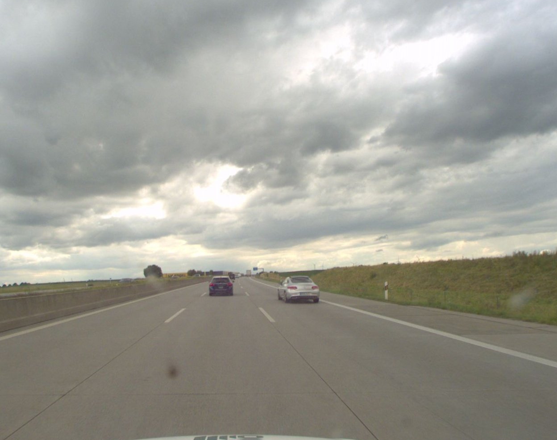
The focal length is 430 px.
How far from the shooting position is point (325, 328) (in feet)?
39.3

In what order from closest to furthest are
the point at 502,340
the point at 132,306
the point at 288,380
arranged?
the point at 288,380 → the point at 502,340 → the point at 132,306

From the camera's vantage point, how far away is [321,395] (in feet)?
17.6

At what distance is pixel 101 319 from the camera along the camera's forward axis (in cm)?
1446

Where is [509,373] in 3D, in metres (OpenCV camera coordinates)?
(3.41, 2.29, 6.79)

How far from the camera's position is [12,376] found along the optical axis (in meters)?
5.98

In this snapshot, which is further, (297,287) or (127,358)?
(297,287)

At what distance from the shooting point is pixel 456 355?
26.6ft

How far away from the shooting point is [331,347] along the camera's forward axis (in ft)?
28.9

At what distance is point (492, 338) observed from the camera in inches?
405

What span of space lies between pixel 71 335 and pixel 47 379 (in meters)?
5.15

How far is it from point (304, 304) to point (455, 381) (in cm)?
1603

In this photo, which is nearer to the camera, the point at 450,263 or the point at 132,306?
the point at 132,306

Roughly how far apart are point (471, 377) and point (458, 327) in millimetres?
6210

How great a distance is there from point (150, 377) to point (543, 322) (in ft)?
40.6

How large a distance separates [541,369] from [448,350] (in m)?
1.80

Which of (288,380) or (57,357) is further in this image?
(57,357)

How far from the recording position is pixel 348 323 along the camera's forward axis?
43.9 ft

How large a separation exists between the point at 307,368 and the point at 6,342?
7347 millimetres

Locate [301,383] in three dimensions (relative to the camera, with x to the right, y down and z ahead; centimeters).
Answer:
(28, 224, 588)

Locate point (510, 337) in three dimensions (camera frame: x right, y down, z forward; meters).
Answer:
(5.26, 2.71, 10.55)

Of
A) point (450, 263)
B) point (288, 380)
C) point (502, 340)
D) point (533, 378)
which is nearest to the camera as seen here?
point (288, 380)

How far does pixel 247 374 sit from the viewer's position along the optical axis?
6.41m
